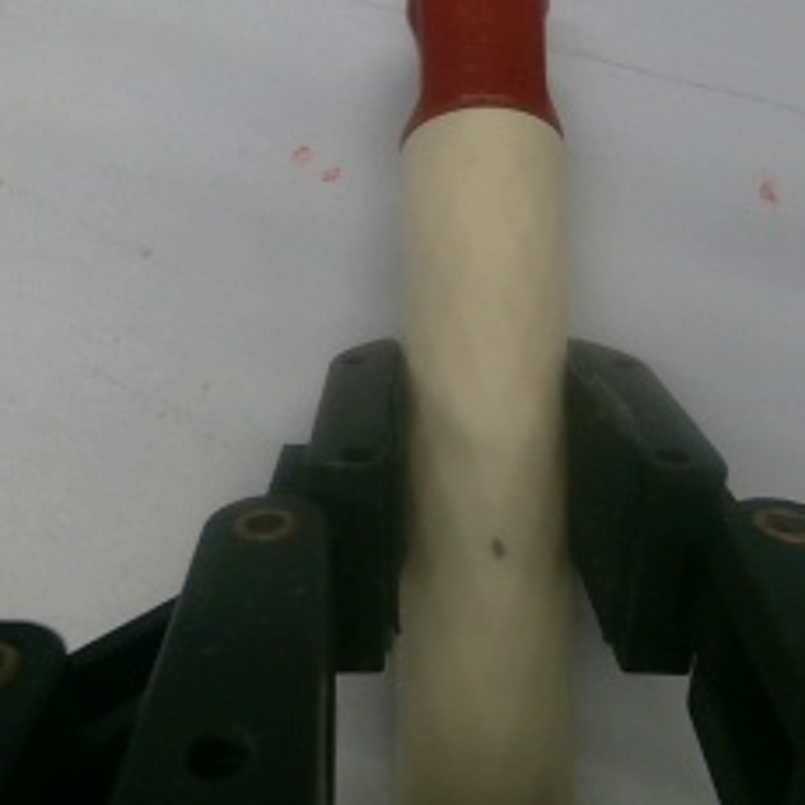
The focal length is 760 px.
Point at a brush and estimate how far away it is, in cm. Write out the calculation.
Position in the image: (484, 400)
Edges: (411, 384), (561, 384)
Size in the image = 561 − 411 = 150 px
True size ≈ 1.8 cm
Distance = focal length × true size / size in the image = 760 × 1.8 / 150 = 9.1 cm
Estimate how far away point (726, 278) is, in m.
0.120
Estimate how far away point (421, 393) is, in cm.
9.0
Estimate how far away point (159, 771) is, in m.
0.048
